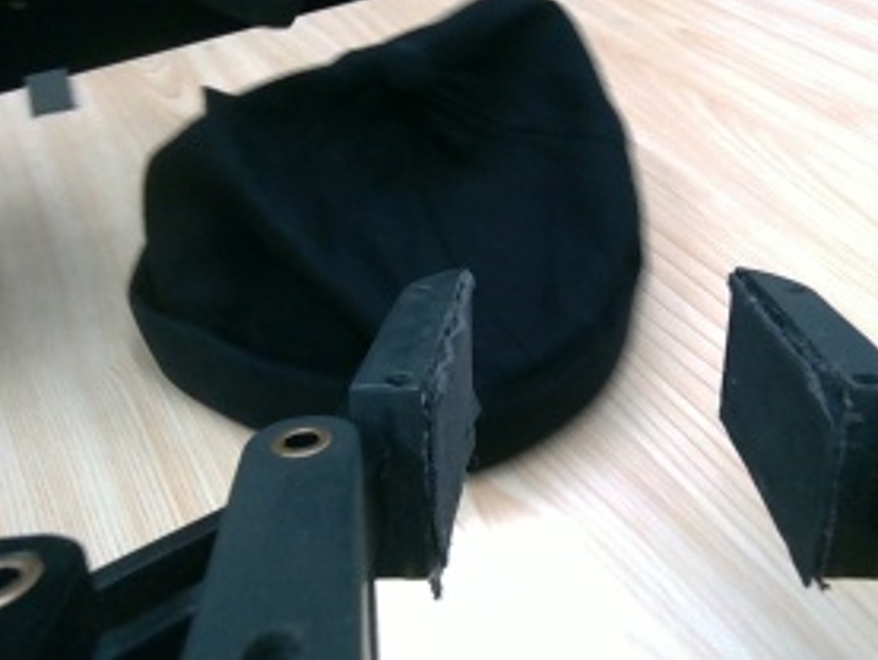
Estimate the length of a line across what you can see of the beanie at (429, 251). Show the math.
Real size ≈ 17.1 cm
Edges: (151, 346), (634, 182)
Apparent size = sqrt((634 - 151)^2 + (346 - 182)^2) = 510 px
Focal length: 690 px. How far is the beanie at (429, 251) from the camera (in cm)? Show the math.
Distance = focal length * real size / apparent size = 690 * 17.1 / 510 = 23.1 cm
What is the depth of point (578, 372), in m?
0.21
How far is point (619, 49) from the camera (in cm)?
42.6
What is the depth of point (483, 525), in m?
0.20
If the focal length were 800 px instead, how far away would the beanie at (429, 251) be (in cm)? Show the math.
Distance = focal length * real size / apparent size = 800 * 17.1 / 510 = 26.8 cm
